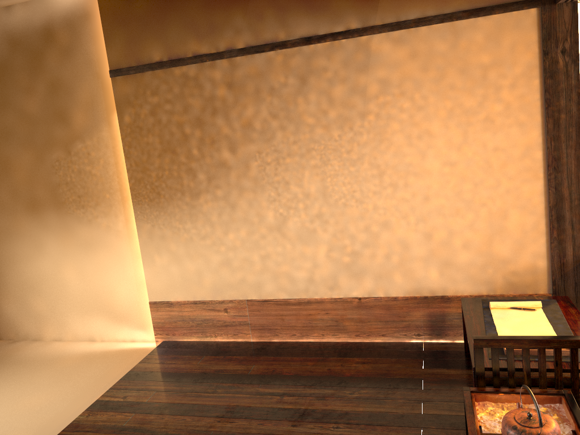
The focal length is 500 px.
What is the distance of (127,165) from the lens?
3.69 m

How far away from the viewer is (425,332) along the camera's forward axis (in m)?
3.32

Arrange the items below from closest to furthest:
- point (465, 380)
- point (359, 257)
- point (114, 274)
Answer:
point (465, 380)
point (359, 257)
point (114, 274)

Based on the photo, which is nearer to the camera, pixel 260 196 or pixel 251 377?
pixel 251 377

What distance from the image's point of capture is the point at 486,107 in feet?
9.79

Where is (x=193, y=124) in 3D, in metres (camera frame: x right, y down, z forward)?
(-0.67, -0.54, 3.49)

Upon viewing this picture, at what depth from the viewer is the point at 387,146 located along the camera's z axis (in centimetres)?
318

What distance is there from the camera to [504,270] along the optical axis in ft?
10.3

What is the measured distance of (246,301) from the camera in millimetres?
3626

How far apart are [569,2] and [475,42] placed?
0.51 m

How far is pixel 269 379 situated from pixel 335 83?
1.89 m

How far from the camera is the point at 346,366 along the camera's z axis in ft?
10.3

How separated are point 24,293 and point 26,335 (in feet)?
1.25

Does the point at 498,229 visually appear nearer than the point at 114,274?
Yes

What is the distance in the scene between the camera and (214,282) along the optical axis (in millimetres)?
3678

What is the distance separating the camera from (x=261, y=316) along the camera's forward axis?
3616 mm

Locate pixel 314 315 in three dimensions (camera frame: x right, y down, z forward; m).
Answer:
(0.17, 0.79, 3.51)

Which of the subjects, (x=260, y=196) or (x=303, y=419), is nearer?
(x=303, y=419)

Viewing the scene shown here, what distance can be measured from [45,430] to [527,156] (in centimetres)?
324

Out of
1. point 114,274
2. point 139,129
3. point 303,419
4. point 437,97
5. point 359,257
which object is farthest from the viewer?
point 114,274

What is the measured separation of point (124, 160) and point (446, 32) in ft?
7.73

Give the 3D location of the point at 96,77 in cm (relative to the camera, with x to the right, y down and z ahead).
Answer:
(-142, -92, 369)

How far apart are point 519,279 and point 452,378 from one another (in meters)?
0.77
